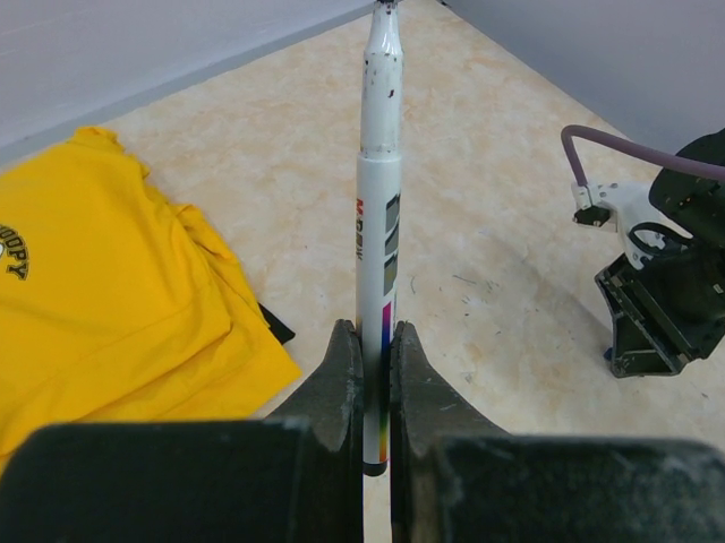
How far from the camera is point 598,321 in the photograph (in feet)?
1.599

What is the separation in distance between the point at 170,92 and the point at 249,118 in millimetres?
96

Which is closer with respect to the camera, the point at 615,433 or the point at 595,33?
the point at 615,433

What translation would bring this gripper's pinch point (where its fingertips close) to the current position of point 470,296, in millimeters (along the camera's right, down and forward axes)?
(100, 6, 326)

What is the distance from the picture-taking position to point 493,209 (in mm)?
542

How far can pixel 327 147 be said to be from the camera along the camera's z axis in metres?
0.547

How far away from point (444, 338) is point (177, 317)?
0.228 meters

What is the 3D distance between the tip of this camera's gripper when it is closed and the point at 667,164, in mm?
248

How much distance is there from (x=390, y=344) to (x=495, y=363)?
348 mm

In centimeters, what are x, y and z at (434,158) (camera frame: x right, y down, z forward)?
(8.4, -13.1, 56.8)

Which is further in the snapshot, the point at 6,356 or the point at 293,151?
the point at 293,151

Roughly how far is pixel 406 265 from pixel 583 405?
0.209m

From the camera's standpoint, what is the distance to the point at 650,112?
68.4 cm

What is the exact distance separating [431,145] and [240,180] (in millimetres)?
226

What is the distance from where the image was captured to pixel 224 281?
0.413 m

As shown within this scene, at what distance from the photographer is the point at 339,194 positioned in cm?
51.4

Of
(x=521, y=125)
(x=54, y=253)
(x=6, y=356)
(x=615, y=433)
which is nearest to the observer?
(x=6, y=356)

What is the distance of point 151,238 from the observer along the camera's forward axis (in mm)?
390

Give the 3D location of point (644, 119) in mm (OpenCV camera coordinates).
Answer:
(412, -223, 696)

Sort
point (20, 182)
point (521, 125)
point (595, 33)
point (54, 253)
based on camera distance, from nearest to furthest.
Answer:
point (54, 253) < point (20, 182) < point (521, 125) < point (595, 33)

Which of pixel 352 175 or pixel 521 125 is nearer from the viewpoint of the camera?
pixel 352 175

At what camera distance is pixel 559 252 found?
1.725 feet

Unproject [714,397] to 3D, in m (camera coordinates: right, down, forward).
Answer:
(0.346, 0.124, 0.464)

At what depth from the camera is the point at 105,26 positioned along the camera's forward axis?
0.485m

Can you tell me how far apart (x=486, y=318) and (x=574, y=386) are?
10.1 centimetres

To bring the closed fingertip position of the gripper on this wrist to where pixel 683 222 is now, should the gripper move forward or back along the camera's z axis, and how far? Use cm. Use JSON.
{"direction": "forward", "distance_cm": 15.9}

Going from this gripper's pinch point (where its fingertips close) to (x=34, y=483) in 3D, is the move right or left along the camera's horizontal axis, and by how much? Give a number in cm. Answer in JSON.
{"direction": "left", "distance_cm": 2.7}
